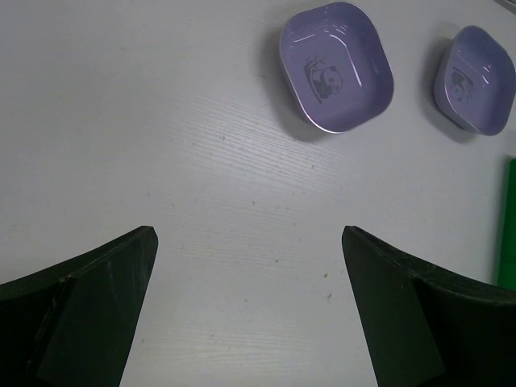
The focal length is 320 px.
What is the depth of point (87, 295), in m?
0.091
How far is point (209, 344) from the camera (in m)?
0.339
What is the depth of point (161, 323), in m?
0.321
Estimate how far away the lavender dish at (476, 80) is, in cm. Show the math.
Real size ≈ 14.1 cm
Opposite edges: (462, 127), (492, 38)
Size in the image = √((492 - 462)² + (127 - 38)²) = 94 px
Distance = focal length · real size / size in the image = 320 · 14.1 / 94 = 48.0 cm
